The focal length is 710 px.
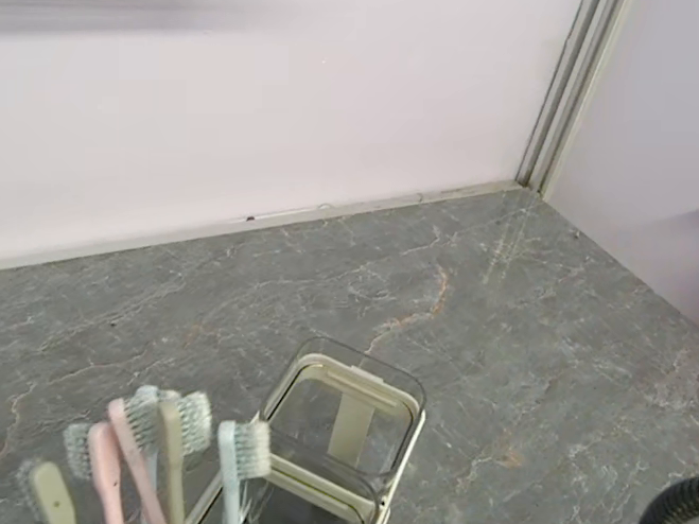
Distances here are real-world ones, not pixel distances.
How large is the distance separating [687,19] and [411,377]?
0.477 metres

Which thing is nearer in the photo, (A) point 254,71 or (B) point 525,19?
(A) point 254,71

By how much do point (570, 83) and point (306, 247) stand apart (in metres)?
0.397

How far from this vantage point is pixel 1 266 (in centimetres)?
56.4

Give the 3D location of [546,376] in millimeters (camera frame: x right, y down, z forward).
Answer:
(166, 91, 604)

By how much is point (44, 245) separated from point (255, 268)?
182 millimetres

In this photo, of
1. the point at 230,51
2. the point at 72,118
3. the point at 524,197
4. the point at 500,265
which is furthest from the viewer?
the point at 524,197

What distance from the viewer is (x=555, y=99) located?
87.3 cm

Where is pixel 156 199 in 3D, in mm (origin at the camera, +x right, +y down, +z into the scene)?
(-175, -52, 649)

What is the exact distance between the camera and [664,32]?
77.8cm

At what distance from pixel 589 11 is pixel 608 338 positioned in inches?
14.42

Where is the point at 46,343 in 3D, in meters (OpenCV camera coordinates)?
(-0.218, 0.055, 0.506)

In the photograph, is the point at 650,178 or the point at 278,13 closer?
the point at 278,13

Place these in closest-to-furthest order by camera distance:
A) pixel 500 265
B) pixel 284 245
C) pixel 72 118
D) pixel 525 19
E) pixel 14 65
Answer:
pixel 14 65
pixel 72 118
pixel 284 245
pixel 500 265
pixel 525 19

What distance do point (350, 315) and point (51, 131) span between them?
279mm

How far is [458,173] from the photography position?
0.861 metres

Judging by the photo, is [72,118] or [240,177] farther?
[240,177]

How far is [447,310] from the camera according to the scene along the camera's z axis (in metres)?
0.645

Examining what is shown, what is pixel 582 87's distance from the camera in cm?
85.5

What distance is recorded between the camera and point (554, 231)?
80.4 centimetres

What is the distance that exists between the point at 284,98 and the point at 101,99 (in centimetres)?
17.0

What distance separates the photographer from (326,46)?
66.9 cm

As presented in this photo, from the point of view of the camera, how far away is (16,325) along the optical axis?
51.4 centimetres
